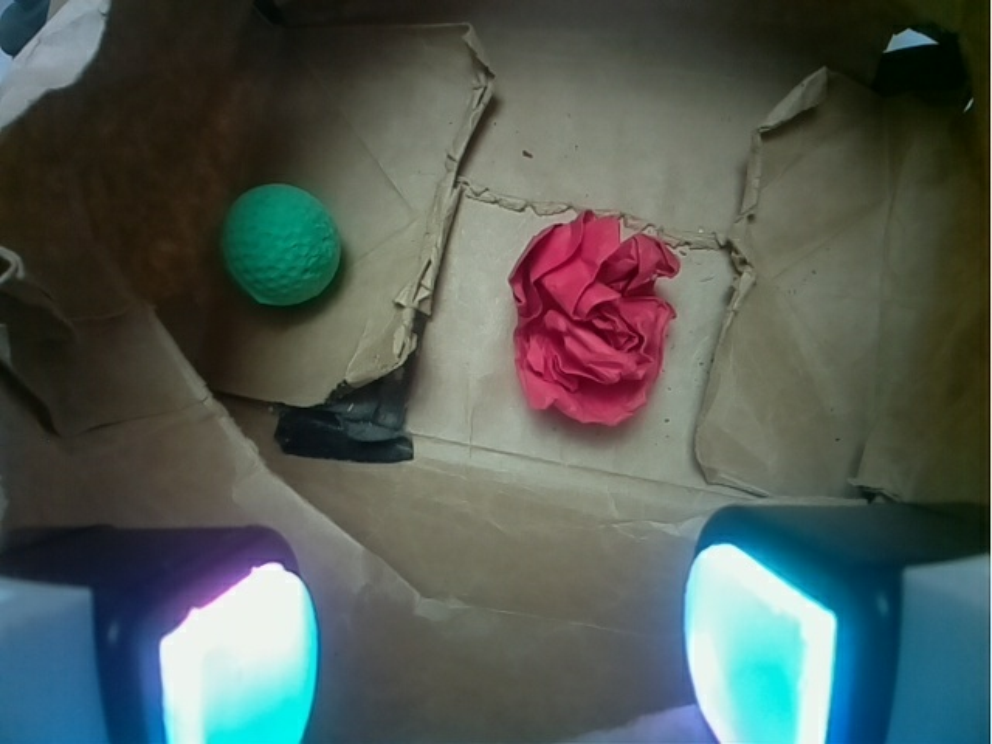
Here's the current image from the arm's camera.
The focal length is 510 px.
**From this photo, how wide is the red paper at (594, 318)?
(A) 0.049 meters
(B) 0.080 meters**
A

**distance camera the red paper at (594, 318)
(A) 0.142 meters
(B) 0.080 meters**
A

